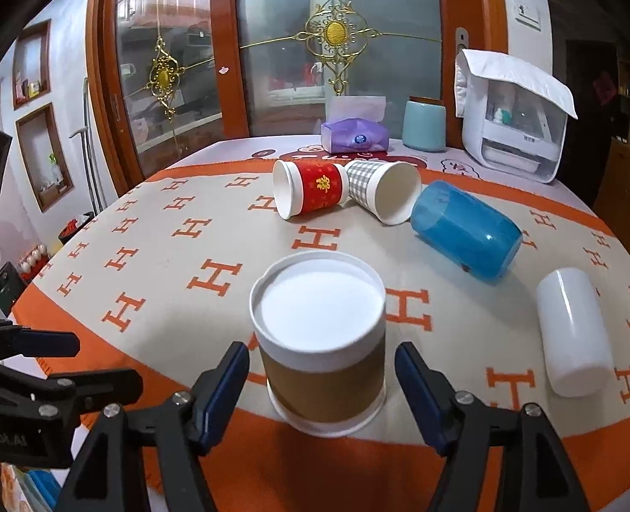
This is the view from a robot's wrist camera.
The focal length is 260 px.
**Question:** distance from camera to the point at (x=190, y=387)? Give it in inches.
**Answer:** 5.7 in

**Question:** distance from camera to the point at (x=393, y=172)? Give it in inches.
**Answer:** 10.0 in

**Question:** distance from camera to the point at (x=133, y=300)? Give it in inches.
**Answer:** 8.4 in

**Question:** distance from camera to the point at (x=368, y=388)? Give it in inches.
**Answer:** 4.1 in

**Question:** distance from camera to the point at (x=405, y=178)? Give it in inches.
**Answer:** 10.5 in

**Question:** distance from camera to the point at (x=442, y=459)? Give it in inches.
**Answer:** 3.8 in

